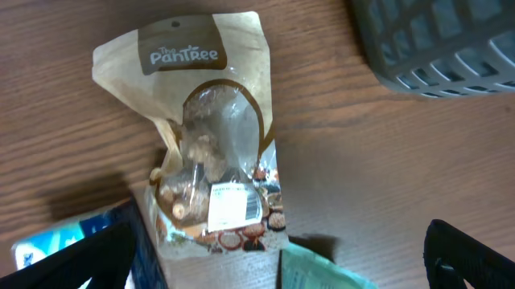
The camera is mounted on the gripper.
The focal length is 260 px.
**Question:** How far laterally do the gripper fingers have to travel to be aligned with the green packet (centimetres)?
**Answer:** Right: 4.6 centimeters

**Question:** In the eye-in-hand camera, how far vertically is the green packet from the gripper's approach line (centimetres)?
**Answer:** Down: 13.0 centimeters

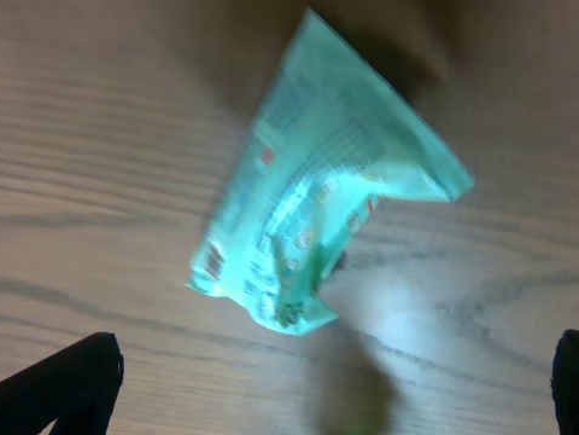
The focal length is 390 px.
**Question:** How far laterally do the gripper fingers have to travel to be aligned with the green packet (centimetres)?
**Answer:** Right: 1.5 centimeters

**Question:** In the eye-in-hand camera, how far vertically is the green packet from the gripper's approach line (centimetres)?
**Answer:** Up: 3.5 centimeters

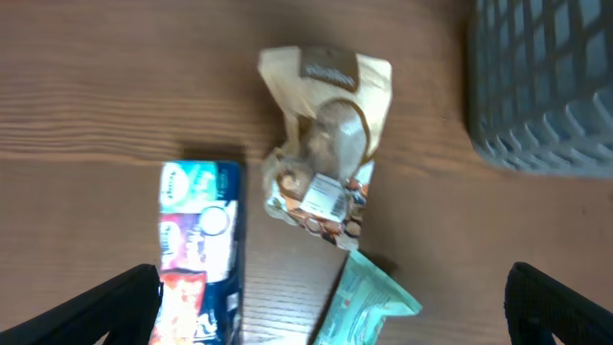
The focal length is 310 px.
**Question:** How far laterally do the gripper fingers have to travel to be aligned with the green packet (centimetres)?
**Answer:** Right: 6.1 centimeters

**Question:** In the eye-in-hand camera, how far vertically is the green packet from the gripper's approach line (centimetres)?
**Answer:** Down: 16.7 centimeters

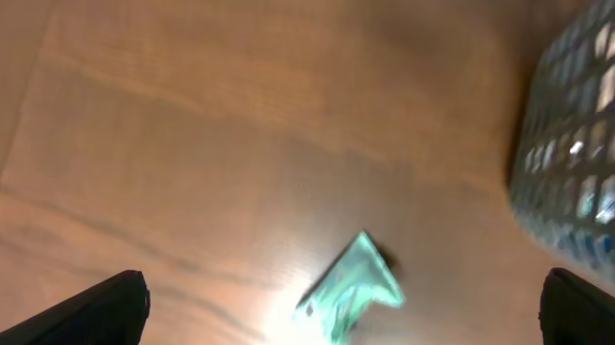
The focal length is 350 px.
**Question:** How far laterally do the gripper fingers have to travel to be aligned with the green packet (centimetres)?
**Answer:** Right: 4.8 centimeters

